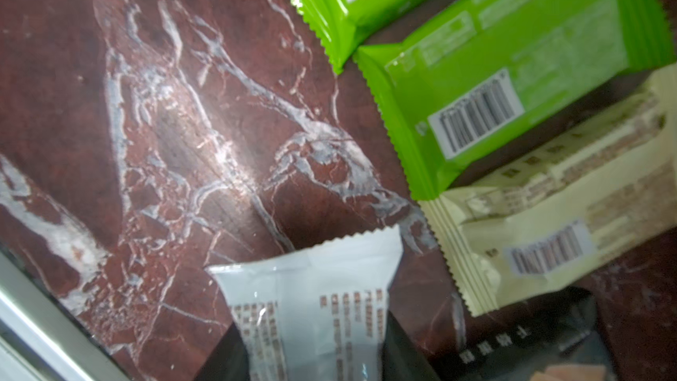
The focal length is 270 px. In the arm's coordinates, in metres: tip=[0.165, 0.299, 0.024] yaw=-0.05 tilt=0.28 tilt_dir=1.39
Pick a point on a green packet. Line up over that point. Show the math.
Green packet: pixel (562, 22)
Where the gripper would land: (314, 322)
Offset right in the image ≈ 0.069 m
Offset up in the image ≈ 0.093 m
Image right, in the arm's axes = (cos(yaw), sin(yaw)) = (cos(-0.05), sin(-0.05)) = (0.999, -0.050)
Image up, in the arm's axes = (-sin(yaw), cos(yaw)) = (0.050, 0.999)
Move = offset right × image right + offset up × image up = 0.069 × (0.999, -0.050) + 0.093 × (0.050, 0.999) = (0.074, 0.089) m
New position = tip + move = (0.165, 0.299) + (0.074, 0.089) = (0.239, 0.388) m
Distance to move = √(0.074² + 0.089²) = 0.116 m
Lined up to begin with (within 0.02 m)? 0.116 ≥ 0.02, so no
